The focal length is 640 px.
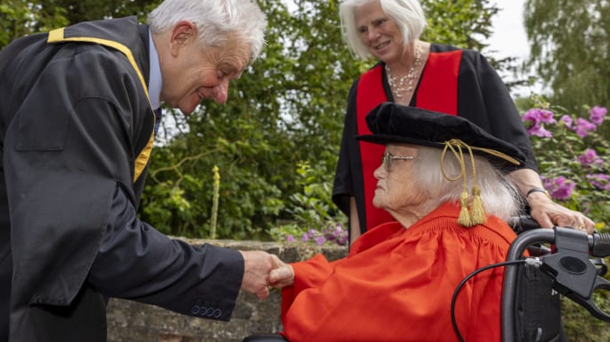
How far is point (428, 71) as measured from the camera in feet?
9.67

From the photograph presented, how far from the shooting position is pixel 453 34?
6.93 m

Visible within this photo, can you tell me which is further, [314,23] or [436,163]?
[314,23]

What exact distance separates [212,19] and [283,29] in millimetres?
6118

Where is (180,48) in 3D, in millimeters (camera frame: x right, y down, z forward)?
(-397, -392, 2023)

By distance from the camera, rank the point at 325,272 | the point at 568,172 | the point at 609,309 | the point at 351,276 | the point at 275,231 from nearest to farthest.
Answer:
the point at 351,276, the point at 325,272, the point at 609,309, the point at 568,172, the point at 275,231

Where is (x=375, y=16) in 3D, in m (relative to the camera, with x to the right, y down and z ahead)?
(0.33, -0.73, 2.97)

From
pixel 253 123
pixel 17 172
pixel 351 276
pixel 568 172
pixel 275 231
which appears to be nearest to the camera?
pixel 17 172

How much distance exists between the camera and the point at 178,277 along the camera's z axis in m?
1.75

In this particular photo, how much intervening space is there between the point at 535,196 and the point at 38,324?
1755 millimetres

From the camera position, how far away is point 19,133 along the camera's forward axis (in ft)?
5.17

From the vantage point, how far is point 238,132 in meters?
7.60

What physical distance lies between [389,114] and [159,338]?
198 centimetres

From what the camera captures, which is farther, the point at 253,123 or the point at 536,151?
the point at 253,123

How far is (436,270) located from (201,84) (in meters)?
0.98

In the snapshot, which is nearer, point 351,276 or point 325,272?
point 351,276

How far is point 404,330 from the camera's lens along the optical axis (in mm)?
1952

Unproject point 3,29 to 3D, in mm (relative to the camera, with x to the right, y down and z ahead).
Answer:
(-3097, -1457, 6537)

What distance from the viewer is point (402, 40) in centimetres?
296

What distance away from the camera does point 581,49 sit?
55.2ft

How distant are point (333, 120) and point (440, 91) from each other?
5283mm

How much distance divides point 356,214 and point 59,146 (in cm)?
186

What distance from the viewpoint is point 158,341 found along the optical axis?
11.5 ft
